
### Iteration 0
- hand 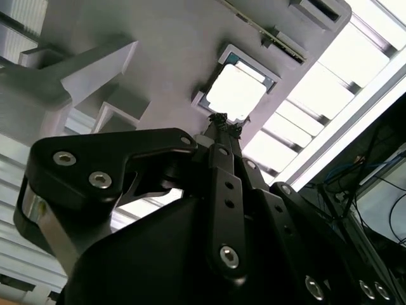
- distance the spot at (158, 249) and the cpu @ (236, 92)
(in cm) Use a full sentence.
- Going straight from the spot at (158, 249) to the cpu @ (236, 92) covers 18.1 centimetres.
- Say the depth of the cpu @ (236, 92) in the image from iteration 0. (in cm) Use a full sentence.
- The z-distance from the camera to the cpu @ (236, 92) in the image from iteration 0 is 22.3 centimetres.

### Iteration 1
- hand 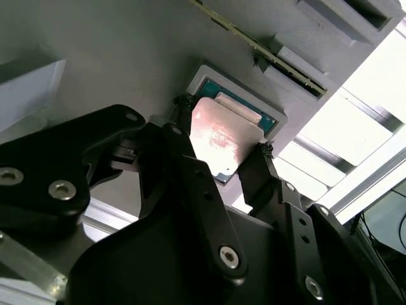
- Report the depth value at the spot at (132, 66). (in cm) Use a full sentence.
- In camera coordinates, the spot at (132, 66) has a depth of 14.2 centimetres.
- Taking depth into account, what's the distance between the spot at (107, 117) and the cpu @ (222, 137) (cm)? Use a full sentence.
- From the spot at (107, 117) to the cpu @ (222, 137) it is 6.6 centimetres.
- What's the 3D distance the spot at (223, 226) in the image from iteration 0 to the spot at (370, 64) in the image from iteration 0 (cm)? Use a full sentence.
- Going straight from the spot at (223, 226) in the image from iteration 0 to the spot at (370, 64) in the image from iteration 0 covers 23.5 centimetres.
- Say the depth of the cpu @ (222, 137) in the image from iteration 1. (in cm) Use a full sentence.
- The scene depth at the cpu @ (222, 137) in the image from iteration 1 is 14.4 centimetres.

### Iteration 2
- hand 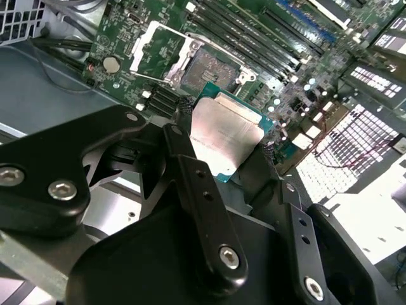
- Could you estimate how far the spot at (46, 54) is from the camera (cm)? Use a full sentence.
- Measured from the camera, the spot at (46, 54) is 32.6 centimetres away.
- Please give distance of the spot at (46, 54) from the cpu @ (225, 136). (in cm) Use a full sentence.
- Measured in 3D, the distance from the spot at (46, 54) to the cpu @ (225, 136) is 30.6 centimetres.
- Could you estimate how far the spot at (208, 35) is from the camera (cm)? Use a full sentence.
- Along the camera's viewing axis, the spot at (208, 35) is 29.6 centimetres out.
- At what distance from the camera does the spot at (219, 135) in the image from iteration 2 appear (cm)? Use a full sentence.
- The depth of the spot at (219, 135) in the image from iteration 2 is 14.4 centimetres.
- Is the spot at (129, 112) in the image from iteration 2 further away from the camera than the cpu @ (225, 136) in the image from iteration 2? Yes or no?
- No
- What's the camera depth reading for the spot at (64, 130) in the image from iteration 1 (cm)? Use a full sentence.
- The range from the camera to the spot at (64, 130) in the image from iteration 1 is 8.3 centimetres.
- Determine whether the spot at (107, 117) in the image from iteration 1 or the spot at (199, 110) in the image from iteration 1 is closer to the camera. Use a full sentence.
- Of the spot at (107, 117) in the image from iteration 1 and the spot at (199, 110) in the image from iteration 1, nearest the camera position is the spot at (107, 117) in the image from iteration 1.
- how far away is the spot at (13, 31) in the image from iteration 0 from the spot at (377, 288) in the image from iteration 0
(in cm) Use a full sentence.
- The distance from the spot at (377, 288) in the image from iteration 0 to the spot at (13, 31) in the image from iteration 0 is 30.9 centimetres.
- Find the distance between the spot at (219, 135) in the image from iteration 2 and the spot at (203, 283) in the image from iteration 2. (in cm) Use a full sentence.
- The real-world distance between the spot at (219, 135) in the image from iteration 2 and the spot at (203, 283) in the image from iteration 2 is approximately 9.4 centimetres.
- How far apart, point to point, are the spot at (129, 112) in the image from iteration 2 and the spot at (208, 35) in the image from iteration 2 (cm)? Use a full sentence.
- The segment joining the spot at (129, 112) in the image from iteration 2 and the spot at (208, 35) in the image from iteration 2 has a length of 22.7 centimetres.
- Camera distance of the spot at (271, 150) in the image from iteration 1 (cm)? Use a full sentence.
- Seen from the camera, the spot at (271, 150) in the image from iteration 1 lies at a depth of 14.5 centimetres.
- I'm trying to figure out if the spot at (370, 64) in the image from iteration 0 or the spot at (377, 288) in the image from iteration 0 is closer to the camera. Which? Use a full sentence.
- Checking the spot at (370, 64) in the image from iteration 0 against the spot at (377, 288) in the image from iteration 0, the one with less depth is the spot at (377, 288) in the image from iteration 0.
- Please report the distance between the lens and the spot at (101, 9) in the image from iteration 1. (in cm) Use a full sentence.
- The distance between the lens and the spot at (101, 9) in the image from iteration 1 is 12.8 centimetres.
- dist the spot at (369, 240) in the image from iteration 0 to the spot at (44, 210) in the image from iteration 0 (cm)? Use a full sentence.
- Between the spot at (369, 240) in the image from iteration 0 and the spot at (44, 210) in the image from iteration 0, the distance is 130.0 centimetres.
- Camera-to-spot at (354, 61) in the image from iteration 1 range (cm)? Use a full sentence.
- In camera coordinates, the spot at (354, 61) in the image from iteration 1 has a depth of 13.5 centimetres.
